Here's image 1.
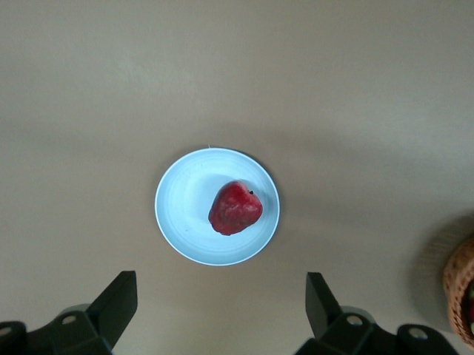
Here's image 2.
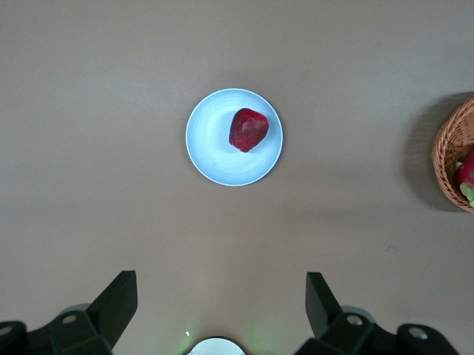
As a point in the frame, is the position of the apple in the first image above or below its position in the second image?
below
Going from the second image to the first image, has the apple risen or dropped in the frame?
dropped
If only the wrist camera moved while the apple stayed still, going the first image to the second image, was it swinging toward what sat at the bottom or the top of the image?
the bottom
